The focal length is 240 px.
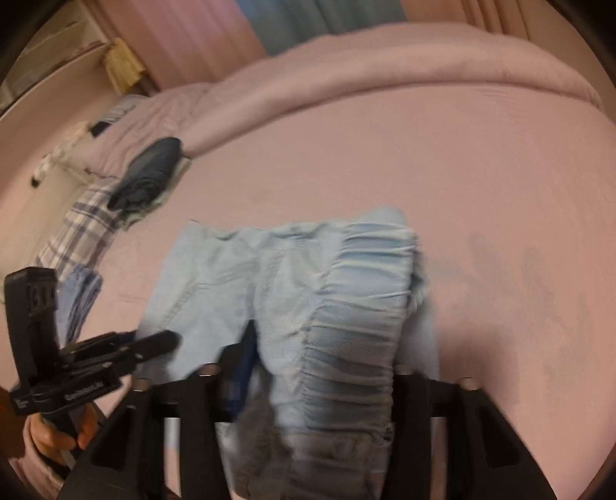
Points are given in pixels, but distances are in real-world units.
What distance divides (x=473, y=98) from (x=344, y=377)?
1.386 ft

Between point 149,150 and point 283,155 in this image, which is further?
point 149,150

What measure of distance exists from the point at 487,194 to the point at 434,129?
0.129 m

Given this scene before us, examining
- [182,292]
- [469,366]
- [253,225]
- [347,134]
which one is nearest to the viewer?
[469,366]

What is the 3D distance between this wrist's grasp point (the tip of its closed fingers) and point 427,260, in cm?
9.3

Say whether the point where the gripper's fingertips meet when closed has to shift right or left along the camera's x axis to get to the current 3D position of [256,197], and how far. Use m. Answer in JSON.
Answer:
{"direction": "left", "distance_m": 0.065}

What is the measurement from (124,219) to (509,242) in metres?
0.780

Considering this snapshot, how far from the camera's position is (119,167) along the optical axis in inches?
25.72

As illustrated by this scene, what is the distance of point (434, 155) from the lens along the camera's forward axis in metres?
0.204

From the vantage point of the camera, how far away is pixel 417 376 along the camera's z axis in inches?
2.90

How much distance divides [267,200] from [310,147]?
11.1cm

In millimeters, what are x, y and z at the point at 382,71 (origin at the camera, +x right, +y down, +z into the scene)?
(142, -363, 324)

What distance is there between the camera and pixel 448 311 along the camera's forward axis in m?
0.125

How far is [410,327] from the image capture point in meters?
0.127

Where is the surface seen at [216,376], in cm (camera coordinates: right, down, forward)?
(-3.3, 4.2, 7.7)

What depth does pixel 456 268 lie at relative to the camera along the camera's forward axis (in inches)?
5.40

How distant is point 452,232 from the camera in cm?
15.3

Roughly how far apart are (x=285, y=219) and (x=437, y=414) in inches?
8.32

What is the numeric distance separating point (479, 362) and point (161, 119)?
1188 millimetres

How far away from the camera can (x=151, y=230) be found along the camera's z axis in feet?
1.371

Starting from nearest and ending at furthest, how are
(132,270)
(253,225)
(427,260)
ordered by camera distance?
(427,260) < (253,225) < (132,270)

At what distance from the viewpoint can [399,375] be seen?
0.256 feet

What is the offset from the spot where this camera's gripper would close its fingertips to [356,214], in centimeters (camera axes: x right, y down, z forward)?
(4.2, -7.9, 7.2)

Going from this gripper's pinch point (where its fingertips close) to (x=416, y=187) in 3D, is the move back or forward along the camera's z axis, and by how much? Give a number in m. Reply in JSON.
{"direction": "forward", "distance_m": 0.062}

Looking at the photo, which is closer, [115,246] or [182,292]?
[182,292]

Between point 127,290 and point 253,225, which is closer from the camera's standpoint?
point 253,225

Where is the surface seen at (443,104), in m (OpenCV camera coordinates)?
(0.206, -0.240, 0.254)
